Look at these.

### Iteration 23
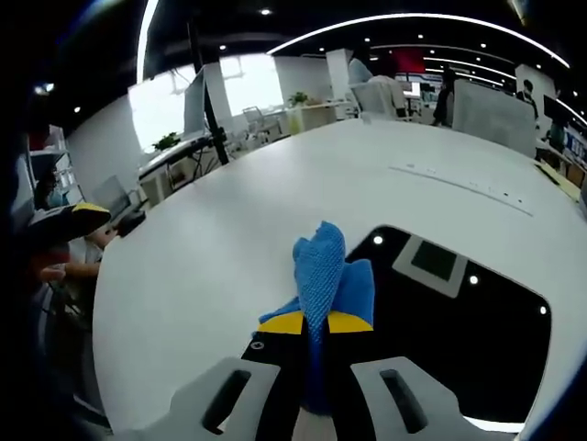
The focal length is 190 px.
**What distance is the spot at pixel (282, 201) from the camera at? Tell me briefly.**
Looks like 28.3 cm.

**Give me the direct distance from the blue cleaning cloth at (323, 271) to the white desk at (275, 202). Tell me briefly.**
Close to 19.0 cm.

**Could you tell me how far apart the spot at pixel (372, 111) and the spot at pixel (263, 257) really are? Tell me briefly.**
About 185.0 cm, straight-line.


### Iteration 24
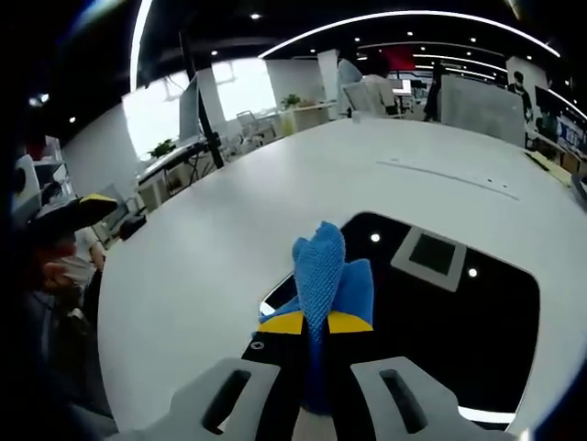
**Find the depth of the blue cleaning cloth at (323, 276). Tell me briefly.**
The depth is 11.1 cm.

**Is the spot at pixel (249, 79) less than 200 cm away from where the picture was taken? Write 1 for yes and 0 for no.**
0

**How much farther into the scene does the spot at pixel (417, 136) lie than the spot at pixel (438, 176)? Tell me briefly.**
Roughly 21.1 cm farther from the camera.


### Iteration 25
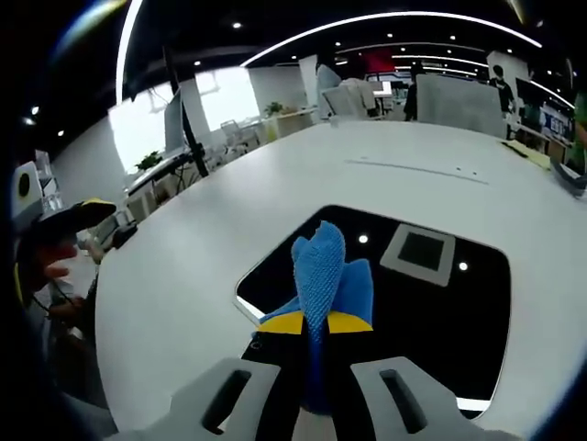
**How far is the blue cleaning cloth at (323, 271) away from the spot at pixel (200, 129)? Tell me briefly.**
Close to 480.1 cm.

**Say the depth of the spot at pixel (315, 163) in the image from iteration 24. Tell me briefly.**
Roughly 39.1 cm.

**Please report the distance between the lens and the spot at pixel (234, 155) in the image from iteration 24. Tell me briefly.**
Approximately 389.8 cm.

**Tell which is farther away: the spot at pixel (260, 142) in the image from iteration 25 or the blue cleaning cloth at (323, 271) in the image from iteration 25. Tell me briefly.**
Farther: the spot at pixel (260, 142) in the image from iteration 25

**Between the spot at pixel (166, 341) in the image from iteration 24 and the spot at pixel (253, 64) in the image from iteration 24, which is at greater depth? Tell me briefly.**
The spot at pixel (253, 64) in the image from iteration 24 is the farther one.

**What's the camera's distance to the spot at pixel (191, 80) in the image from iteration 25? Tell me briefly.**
It's 301.3 cm away.

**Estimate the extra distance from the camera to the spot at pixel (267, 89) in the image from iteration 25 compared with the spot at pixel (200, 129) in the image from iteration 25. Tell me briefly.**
Just about 81.3 cm.

